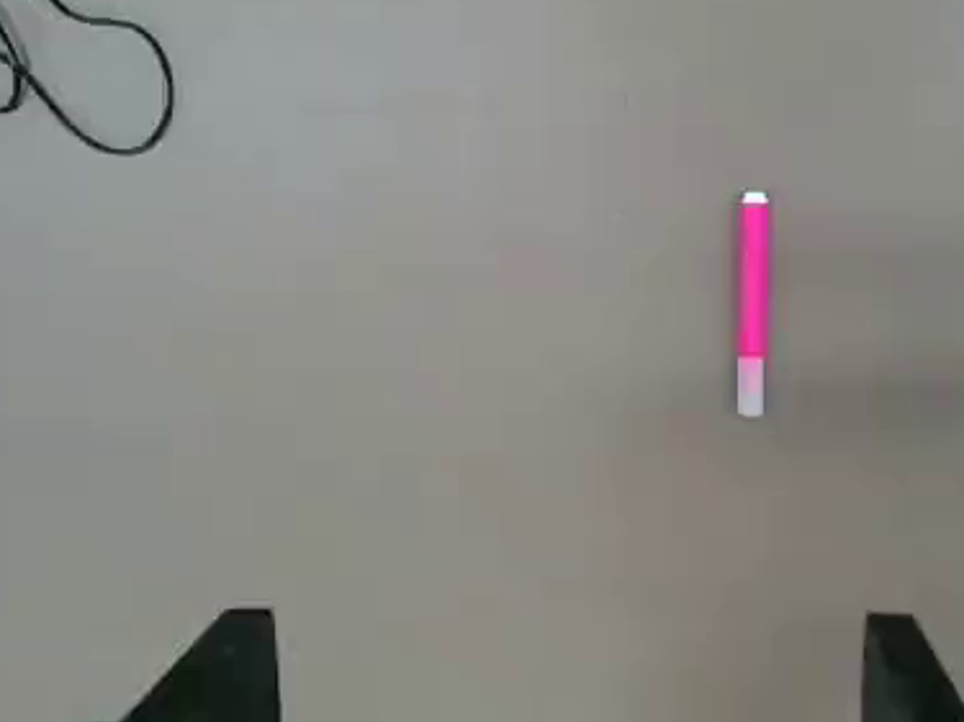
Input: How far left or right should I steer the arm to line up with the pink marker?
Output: 3 inches right
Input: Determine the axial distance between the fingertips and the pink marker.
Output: 17 inches
